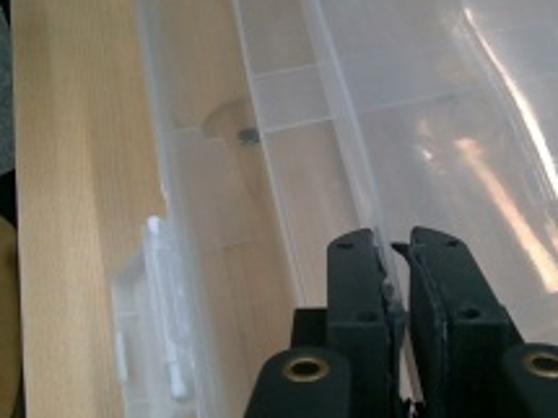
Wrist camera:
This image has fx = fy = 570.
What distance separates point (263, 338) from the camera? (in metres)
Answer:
0.271
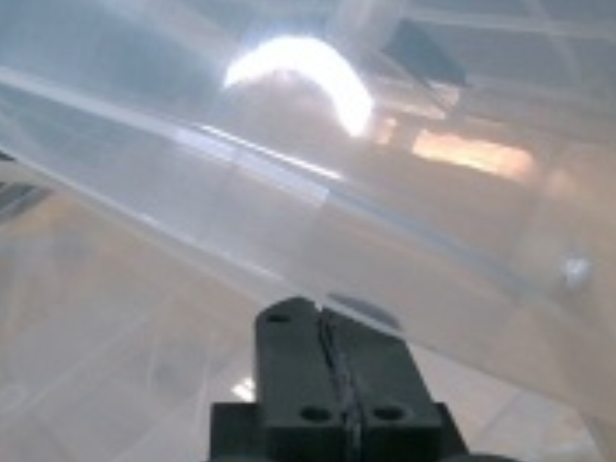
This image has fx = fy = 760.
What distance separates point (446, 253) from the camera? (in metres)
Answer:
0.102
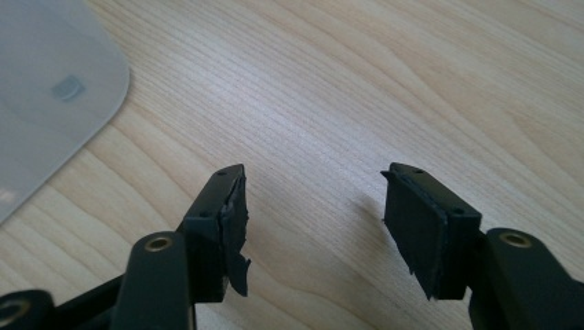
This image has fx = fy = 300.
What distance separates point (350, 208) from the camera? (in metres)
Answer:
0.115
